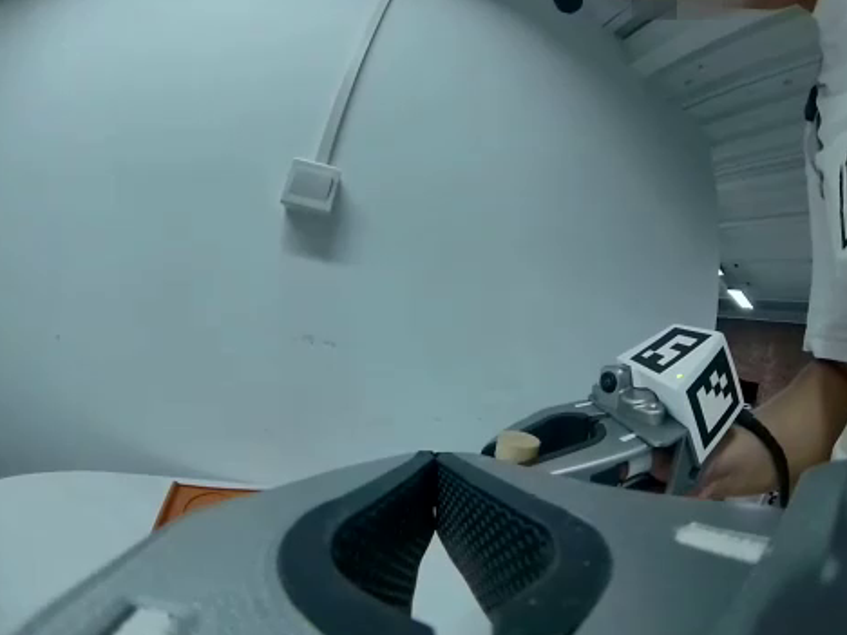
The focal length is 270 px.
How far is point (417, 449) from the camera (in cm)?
57.7
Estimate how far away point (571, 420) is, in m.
0.20
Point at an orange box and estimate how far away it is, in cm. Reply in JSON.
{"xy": [203, 500], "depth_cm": 30.4}
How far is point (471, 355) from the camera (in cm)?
60.2
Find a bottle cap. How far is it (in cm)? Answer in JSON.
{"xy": [516, 445], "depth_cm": 16.7}
